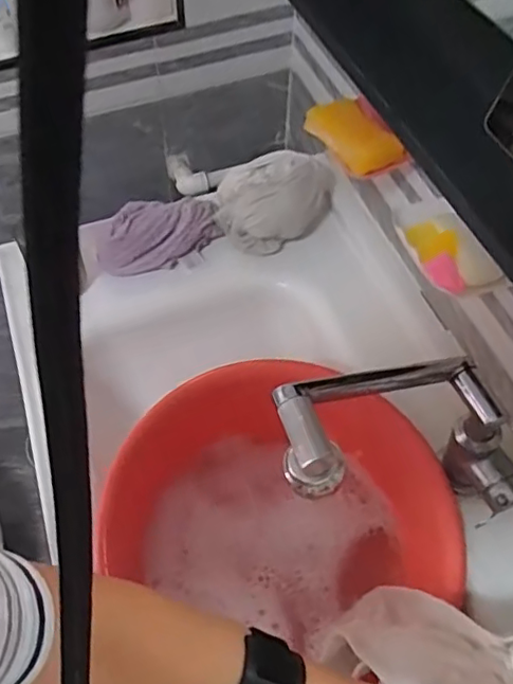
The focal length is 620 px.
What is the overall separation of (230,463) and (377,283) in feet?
1.021

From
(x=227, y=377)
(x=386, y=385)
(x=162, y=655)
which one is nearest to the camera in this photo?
(x=162, y=655)

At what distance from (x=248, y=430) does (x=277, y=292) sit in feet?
0.762

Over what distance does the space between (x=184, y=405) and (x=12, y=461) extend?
1171mm

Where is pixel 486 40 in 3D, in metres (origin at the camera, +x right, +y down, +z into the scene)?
(0.266, -0.351, 0.786)

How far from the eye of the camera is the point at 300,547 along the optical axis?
0.690m

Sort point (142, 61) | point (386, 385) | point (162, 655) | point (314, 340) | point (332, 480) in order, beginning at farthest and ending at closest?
point (142, 61) > point (314, 340) > point (386, 385) > point (332, 480) > point (162, 655)

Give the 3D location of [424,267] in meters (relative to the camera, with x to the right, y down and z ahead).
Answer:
(0.161, -0.070, 0.625)

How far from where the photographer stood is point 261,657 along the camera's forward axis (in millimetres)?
344

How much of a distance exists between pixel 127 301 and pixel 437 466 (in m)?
0.473

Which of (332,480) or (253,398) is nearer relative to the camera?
(332,480)

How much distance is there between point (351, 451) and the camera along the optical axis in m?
0.757

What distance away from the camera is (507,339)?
650 mm

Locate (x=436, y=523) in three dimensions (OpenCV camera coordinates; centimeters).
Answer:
(21.0, 21.7, 74.2)

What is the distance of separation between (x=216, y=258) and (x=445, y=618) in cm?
56.2

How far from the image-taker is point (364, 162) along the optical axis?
763 mm

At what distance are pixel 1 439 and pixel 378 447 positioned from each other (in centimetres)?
119.3

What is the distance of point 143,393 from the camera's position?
0.884 metres

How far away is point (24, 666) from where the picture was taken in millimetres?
268

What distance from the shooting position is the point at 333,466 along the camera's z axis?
0.494 metres

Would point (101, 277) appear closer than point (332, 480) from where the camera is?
No

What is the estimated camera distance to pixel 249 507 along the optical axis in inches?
28.97

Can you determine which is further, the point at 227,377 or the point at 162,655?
the point at 227,377
